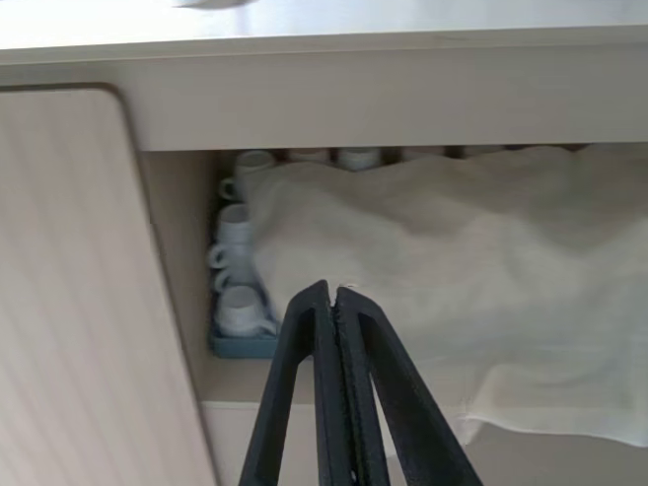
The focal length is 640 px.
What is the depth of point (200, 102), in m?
0.588
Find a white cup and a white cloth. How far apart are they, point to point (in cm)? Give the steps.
White cup: pixel (243, 319), depth ≈ 92.0 cm
White cloth: pixel (589, 270), depth ≈ 79.6 cm
Gap across the image ≈ 44.1 cm
Depth gap = 92.0 - 79.6 = 12.4 cm
Straight-line distance = sqrt(gap across the image^2 + depth gap^2) = sqrt(44.1^2 + 12.4^2) = 45.8 cm
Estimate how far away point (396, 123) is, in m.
0.586
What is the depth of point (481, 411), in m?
0.851
